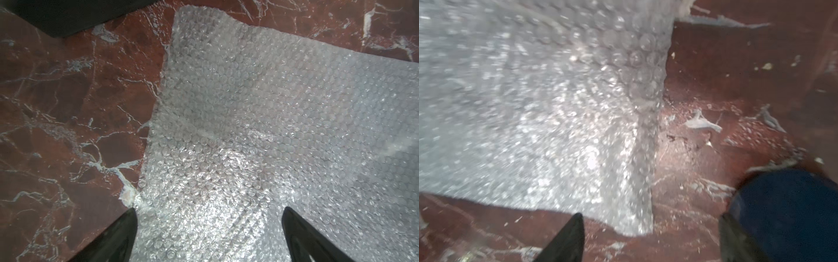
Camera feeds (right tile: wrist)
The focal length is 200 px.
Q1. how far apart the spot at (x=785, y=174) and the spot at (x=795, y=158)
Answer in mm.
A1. about 13 mm

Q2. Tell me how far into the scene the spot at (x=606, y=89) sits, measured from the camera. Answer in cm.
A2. about 13.6 cm

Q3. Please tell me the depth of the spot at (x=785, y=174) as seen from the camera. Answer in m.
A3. about 0.128 m

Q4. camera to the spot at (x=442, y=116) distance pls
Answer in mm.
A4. about 181 mm

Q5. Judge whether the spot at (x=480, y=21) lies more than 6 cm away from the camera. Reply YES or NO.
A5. YES

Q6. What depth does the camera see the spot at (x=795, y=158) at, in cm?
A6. about 12.8 cm

